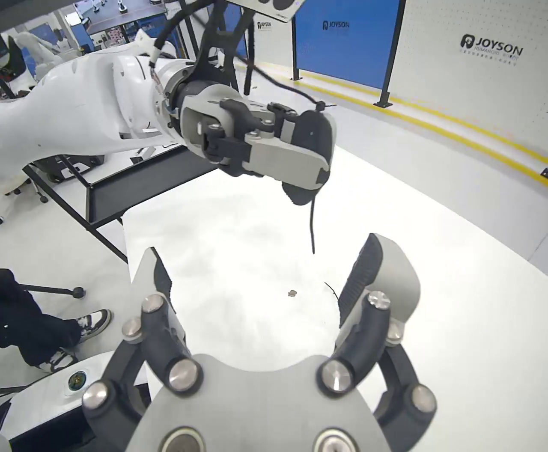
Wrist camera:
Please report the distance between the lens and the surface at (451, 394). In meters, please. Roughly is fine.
about 0.22 m
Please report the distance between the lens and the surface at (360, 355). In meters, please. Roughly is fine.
about 0.06 m
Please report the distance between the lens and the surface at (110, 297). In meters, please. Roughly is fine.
about 1.07 m
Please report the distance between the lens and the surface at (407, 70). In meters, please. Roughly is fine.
about 1.18 m
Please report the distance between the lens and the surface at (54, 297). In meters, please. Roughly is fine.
about 1.10 m
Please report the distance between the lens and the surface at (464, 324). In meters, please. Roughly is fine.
about 0.27 m
